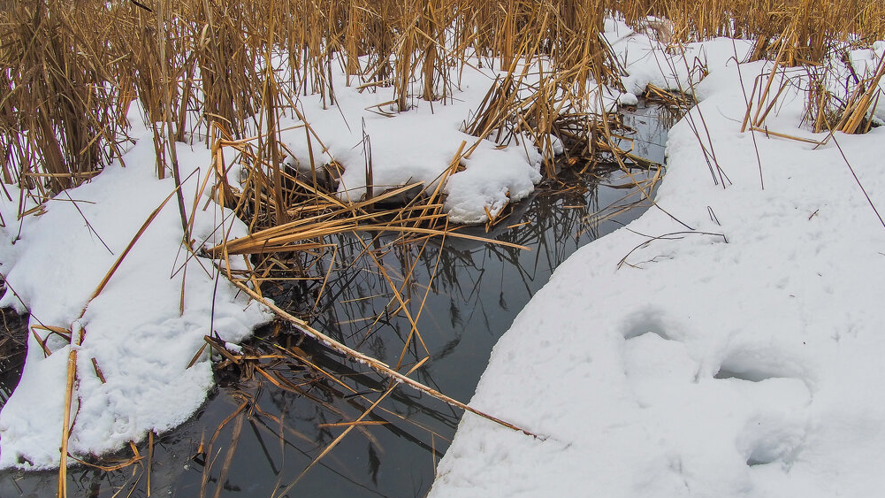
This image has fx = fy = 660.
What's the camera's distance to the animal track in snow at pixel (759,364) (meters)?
Approx. 2.175 m
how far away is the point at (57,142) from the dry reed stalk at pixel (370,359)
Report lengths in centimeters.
Approx. 181.9 cm
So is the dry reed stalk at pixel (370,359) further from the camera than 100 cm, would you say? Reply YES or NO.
YES
